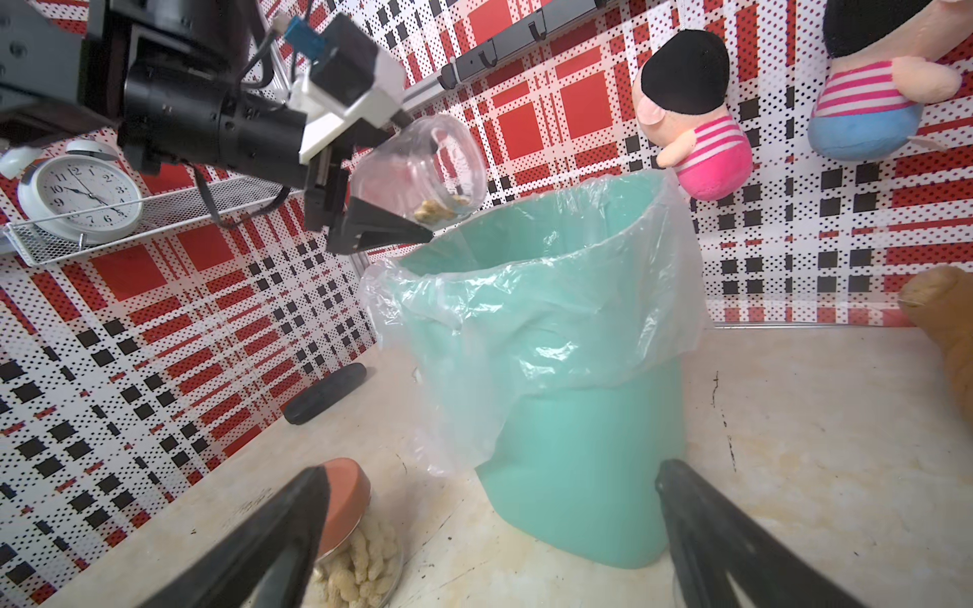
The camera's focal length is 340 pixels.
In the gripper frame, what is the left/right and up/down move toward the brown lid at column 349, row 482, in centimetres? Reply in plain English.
In the gripper frame, pointing the fingers straight at the brown lid at column 349, row 482 calls for a shift of 12.4 cm left and 17.8 cm down.

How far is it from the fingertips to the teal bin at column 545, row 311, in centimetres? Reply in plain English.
Measured at the fingertips, my distance to the teal bin at column 545, row 311 is 10.8 cm.

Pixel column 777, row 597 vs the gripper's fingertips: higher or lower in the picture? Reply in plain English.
In the picture, pixel column 777, row 597 appears lower than the gripper's fingertips.

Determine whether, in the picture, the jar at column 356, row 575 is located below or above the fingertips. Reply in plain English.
In the picture, the jar at column 356, row 575 is below the fingertips.

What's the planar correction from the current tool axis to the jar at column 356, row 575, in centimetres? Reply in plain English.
The sideways and vertical offset from the gripper's axis to the jar at column 356, row 575 is 11.6 cm left and 24.0 cm down.

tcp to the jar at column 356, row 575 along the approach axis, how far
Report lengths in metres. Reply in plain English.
Moving straight along its axis, the tool tip reaches the level of the jar at column 356, row 575 after 0.099 m.

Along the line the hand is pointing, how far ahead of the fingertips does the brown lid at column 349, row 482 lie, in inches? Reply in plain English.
Only counting the approach direction, the brown lid at column 349, row 482 is forward of the fingertip plane by 5.3 in.

